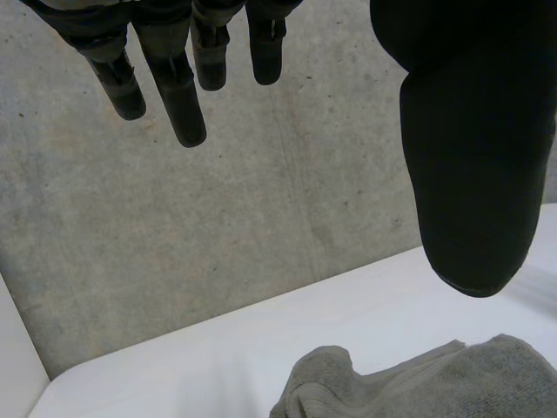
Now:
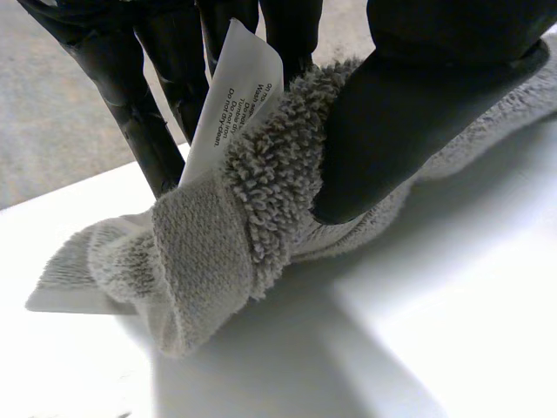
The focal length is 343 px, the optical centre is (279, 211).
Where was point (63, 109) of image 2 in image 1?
[149, 276]
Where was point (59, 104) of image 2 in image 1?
[146, 273]
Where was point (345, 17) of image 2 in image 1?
[404, 194]
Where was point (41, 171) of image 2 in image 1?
[120, 329]
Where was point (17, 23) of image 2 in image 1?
[127, 211]
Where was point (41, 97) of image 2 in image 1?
[132, 268]
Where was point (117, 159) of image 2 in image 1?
[187, 319]
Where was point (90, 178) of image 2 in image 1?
[161, 336]
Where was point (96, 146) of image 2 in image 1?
[170, 308]
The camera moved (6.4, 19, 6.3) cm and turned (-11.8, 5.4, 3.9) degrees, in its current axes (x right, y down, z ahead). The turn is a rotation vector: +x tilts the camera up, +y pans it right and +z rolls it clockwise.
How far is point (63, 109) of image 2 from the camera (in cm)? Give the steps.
In image 1: (149, 276)
Lens distortion: small
Corrected for the turn = (149, 276) rotated by (11.8, -5.4, -3.9) degrees = (116, 216)
Shift in y = 216 − 109 = 107 px
Pixels from centre = 216 − 211 = 5 px
Depth = (focal length × move down − pixels from centre × move ahead) / shift = (343 × 19 − 5 × 6.3) / 107 = (6517 − 31.5) / 107 = 6485.5 / 107 = 60.6 cm
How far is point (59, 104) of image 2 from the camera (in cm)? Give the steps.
In image 1: (146, 273)
Lens distortion: small
Corrected for the turn = (146, 273) rotated by (11.8, -5.4, -3.9) degrees = (112, 213)
Shift in y = 213 − 104 = 109 px
Pixels from centre = 213 − 211 = 2 px
Depth = (focal length × move down − pixels from centre × move ahead) / shift = (343 × 19 − 2 × 6.3) / 109 = (6517 − 12.6) / 109 = 6504.4 / 109 = 59.7 cm
